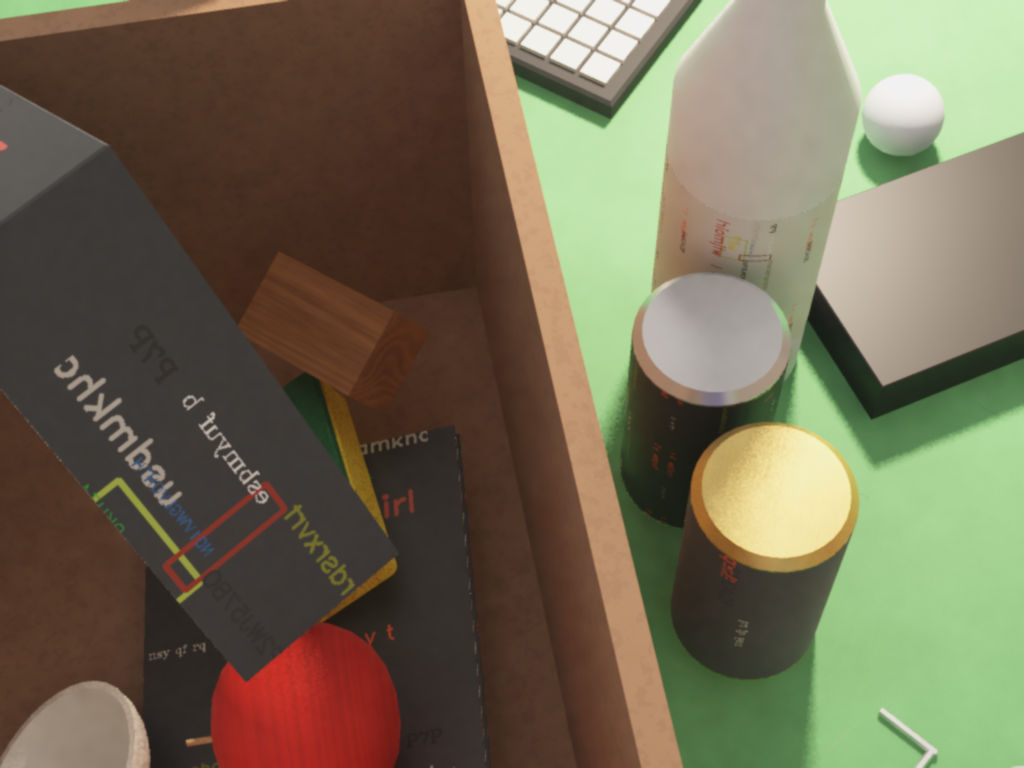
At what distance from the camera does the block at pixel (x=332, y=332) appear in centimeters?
71.1cm
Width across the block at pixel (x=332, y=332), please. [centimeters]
4.1cm
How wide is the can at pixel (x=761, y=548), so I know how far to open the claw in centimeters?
6.4cm
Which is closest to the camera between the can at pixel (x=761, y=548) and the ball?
the can
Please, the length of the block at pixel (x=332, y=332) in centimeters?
7.9cm
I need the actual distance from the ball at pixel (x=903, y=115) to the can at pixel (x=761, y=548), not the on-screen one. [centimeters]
31.7cm
